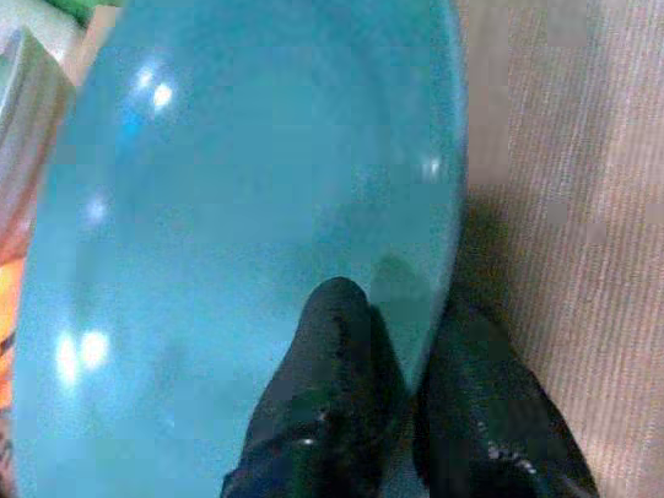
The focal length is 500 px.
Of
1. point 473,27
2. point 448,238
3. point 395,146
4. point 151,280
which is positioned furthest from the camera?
point 151,280

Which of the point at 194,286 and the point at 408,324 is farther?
the point at 194,286

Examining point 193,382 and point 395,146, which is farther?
point 193,382

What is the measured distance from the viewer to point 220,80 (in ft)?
0.582

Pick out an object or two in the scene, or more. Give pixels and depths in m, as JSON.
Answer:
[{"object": "teal plate", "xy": [239, 212], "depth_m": 0.152}]

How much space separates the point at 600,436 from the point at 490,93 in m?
0.083

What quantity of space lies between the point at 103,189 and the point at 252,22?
0.359 feet

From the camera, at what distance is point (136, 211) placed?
0.693 feet

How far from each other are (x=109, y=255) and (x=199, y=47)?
3.77 inches

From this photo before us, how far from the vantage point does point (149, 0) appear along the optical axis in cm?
19.1

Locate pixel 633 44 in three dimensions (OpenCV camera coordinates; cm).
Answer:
(6.7, -4.5, 10.8)

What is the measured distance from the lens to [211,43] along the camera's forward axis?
0.181 metres

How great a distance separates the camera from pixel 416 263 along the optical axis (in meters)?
0.080

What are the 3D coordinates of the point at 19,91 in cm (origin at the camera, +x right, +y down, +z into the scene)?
(-15.4, -7.8, 25.3)

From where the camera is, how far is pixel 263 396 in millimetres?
70

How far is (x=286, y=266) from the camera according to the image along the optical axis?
0.129m

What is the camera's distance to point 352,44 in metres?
0.124

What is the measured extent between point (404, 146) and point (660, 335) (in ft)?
0.202
